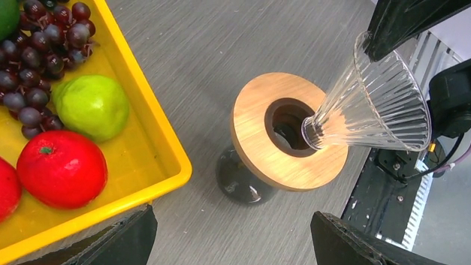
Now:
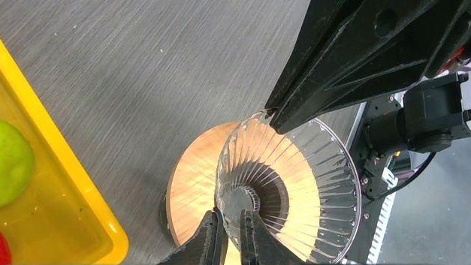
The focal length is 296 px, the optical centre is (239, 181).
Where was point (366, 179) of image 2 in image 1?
[398, 164]
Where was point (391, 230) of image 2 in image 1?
[428, 217]
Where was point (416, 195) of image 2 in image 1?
[454, 189]
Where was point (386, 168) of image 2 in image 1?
[420, 161]
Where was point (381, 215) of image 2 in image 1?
[417, 202]
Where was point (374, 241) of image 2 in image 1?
[410, 223]
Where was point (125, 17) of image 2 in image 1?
[196, 29]
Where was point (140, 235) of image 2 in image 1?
[198, 183]
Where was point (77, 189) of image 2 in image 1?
[159, 127]
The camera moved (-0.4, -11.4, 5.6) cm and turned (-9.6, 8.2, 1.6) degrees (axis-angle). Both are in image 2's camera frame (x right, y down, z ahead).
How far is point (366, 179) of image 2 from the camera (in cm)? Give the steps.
In image 1: (398, 164)
Lens distortion: small
With the camera's turn undone = (398, 164) rotated by (9.6, -8.2, -1.6) degrees = (349, 112)
Disparity in y = 112 − 179 = -67 px
Pixels from centre = 112 − 181 = -69 px
Depth = (focal length × move down − pixels from centre × move ahead) / disparity = (296 × (-11.4) − (-69) × 5.6) / (-67) = (-3374.4 − (-386.4)) / (-67) = -2988 / (-67) = 44.6 cm
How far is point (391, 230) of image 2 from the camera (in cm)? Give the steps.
In image 1: (428, 217)
Lens distortion: small
With the camera's turn undone = (428, 217) rotated by (9.6, -8.2, -1.6) degrees = (372, 162)
Disparity in y = 162 − 230 = -68 px
Pixels from centre = 162 − 181 = -19 px
Depth = (focal length × move down − pixels from centre × move ahead) / disparity = (296 × (-11.4) − (-19) × 5.6) / (-68) = (-3374.4 − (-106.4)) / (-68) = -3268 / (-68) = 48.1 cm
